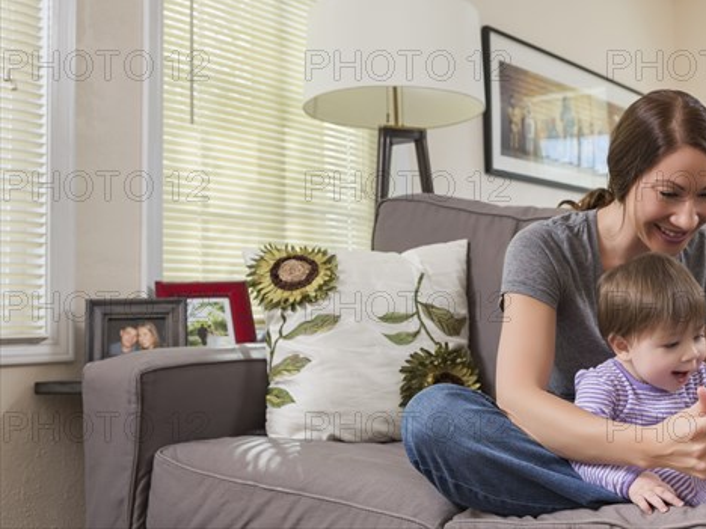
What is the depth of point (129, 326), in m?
2.299
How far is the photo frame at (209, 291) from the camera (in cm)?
252.9
